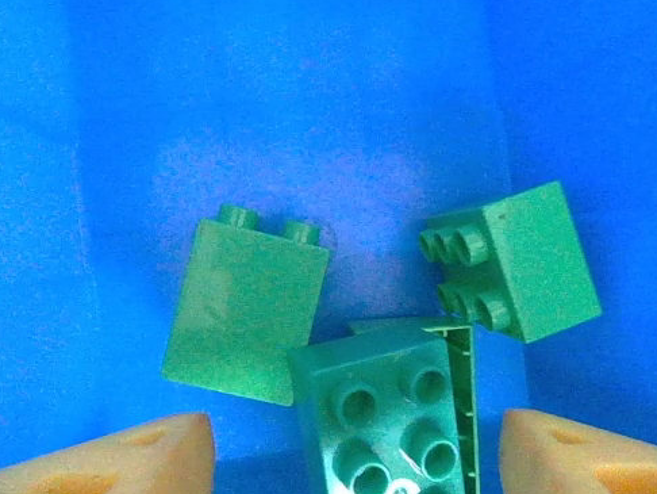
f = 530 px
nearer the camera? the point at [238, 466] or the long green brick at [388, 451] long green brick at [388, 451]
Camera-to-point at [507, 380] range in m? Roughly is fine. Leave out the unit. 0.16
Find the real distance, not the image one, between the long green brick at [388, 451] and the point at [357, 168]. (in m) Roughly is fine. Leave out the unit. 0.08
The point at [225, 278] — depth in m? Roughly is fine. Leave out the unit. 0.12
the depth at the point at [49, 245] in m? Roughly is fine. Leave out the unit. 0.13
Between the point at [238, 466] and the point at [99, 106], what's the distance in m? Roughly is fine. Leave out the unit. 0.11
